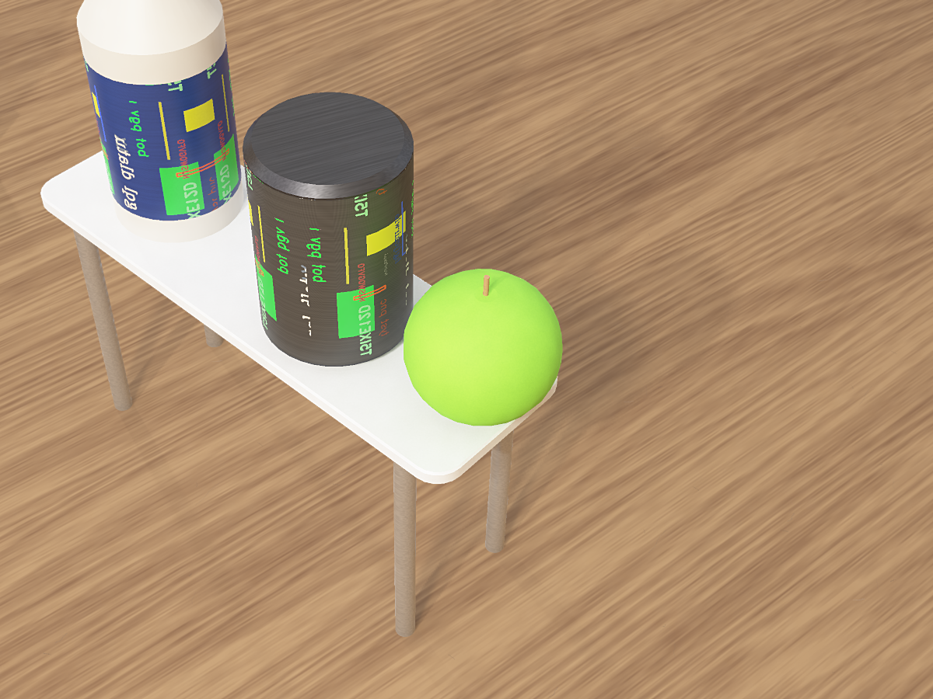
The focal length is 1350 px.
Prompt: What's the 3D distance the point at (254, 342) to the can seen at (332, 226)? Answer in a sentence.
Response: The distance is about 0.102 m.

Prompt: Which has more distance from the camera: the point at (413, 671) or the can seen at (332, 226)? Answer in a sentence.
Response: The point at (413, 671) is deeper.

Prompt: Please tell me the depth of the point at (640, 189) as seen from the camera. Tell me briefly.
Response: Roughly 0.988 m from the viewpoint.

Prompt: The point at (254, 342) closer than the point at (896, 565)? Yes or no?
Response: yes

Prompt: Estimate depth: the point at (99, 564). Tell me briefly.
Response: 0.745 m, roughly.

